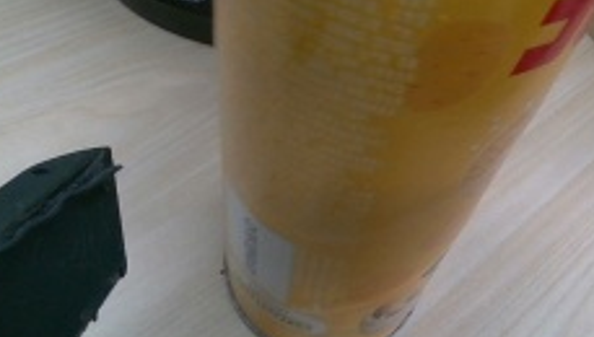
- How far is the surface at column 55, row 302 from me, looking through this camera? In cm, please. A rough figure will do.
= 8
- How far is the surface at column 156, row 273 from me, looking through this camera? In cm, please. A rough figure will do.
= 20
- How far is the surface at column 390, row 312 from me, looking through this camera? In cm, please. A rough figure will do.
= 16
